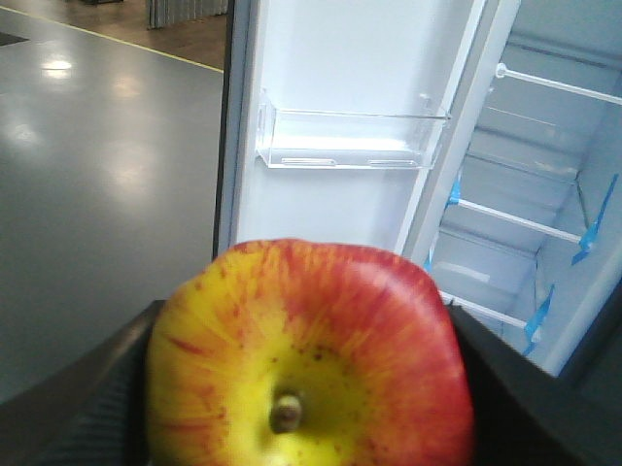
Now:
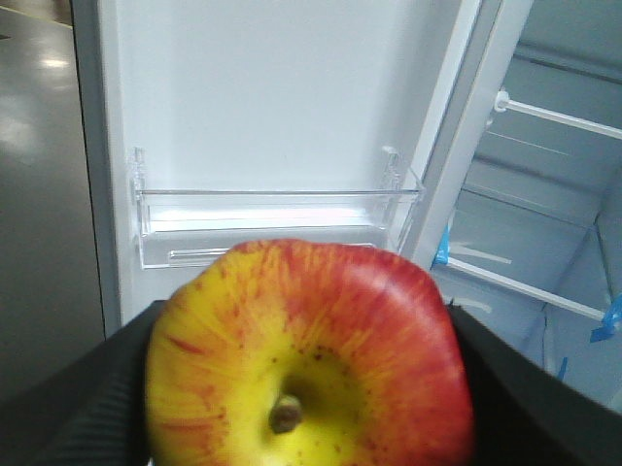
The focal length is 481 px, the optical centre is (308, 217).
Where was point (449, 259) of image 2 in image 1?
[460, 200]
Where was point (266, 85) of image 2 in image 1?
[347, 47]
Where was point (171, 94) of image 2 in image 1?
[288, 52]
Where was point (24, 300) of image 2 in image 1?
[74, 268]
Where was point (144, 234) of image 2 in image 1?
[267, 147]
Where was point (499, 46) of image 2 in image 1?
[501, 21]
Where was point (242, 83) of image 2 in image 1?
[332, 45]
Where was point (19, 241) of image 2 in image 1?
[63, 219]
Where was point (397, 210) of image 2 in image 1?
[430, 139]
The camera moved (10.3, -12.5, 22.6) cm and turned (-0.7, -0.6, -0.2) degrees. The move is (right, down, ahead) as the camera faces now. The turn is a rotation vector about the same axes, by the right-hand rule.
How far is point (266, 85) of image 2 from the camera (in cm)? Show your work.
Same point in image 1: (347, 47)
Lens distortion: small
Corrected for the turn = (347, 47) rotated by (0.7, 0.6, 0.2) degrees = (353, 40)
Shift in x = 353 - 266 = 87 px
Pixels from centre = 353 - 308 = 45 px
Depth = (focal length · move right - pixels from centre · move ahead) / shift = (481 · 10.3 - 45 · 22.6) / 87 = (4954.3 - 1017) / 87 = 3937.3 / 87 = 45.3 cm
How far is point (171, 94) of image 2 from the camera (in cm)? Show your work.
Same point in image 1: (288, 52)
Lens distortion: small
Corrected for the turn = (288, 52) rotated by (0.7, 0.6, 0.2) degrees = (294, 45)
Shift in x = 294 - 171 = 123 px
Pixels from centre = 294 - 308 = -14 px
Depth = (focal length · move right - pixels from centre · move ahead) / shift = (481 · 10.3 - (-14) · 22.6) / 123 = (4954.3 - (-316.4)) / 123 = 5270.7 / 123 = 42.9 cm
